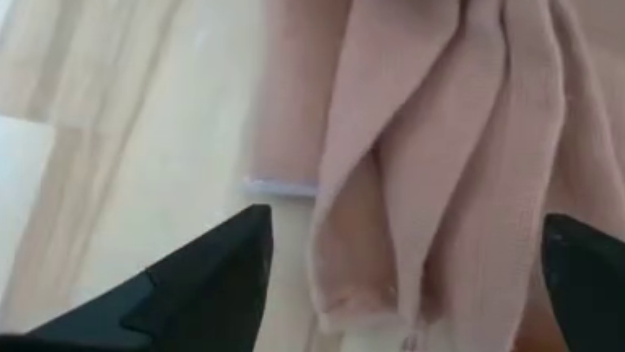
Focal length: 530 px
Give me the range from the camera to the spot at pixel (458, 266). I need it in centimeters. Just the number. 14.2
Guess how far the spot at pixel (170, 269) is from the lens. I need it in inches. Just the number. 3.0
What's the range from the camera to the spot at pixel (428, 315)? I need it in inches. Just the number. 6.4
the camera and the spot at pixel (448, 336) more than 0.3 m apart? no
